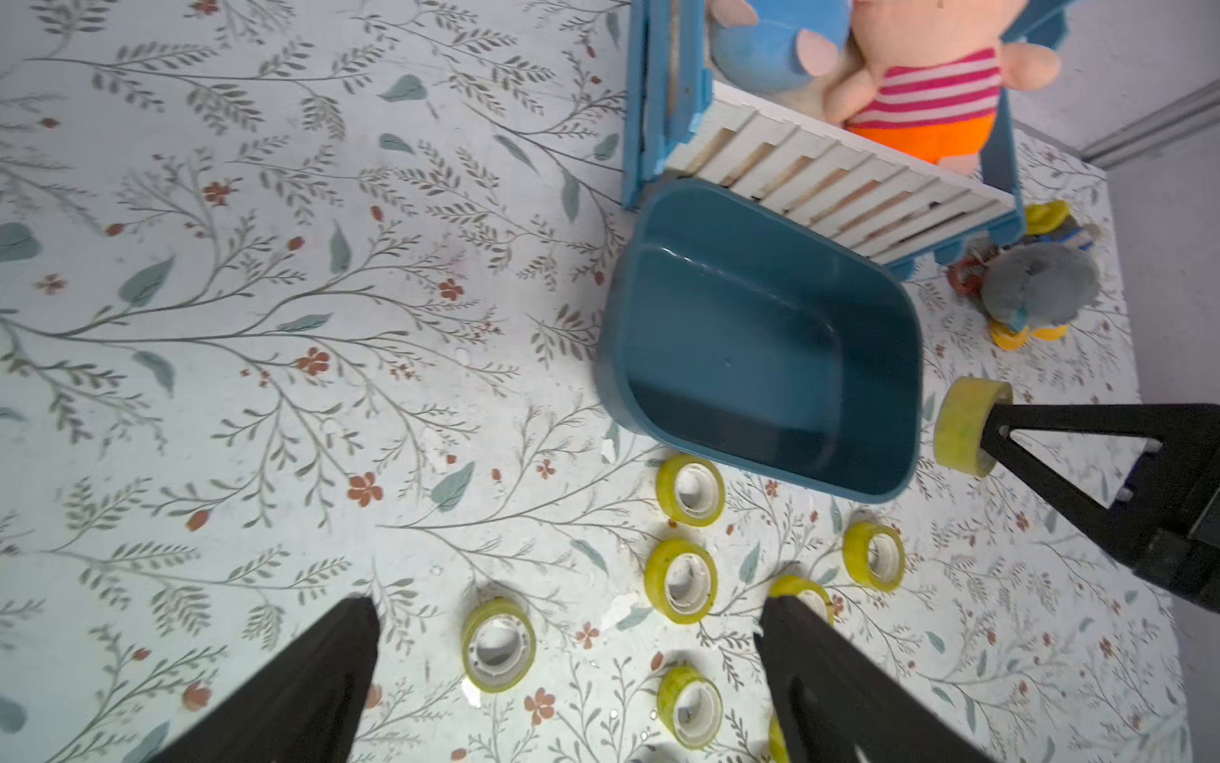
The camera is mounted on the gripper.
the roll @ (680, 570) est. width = 5.3cm.
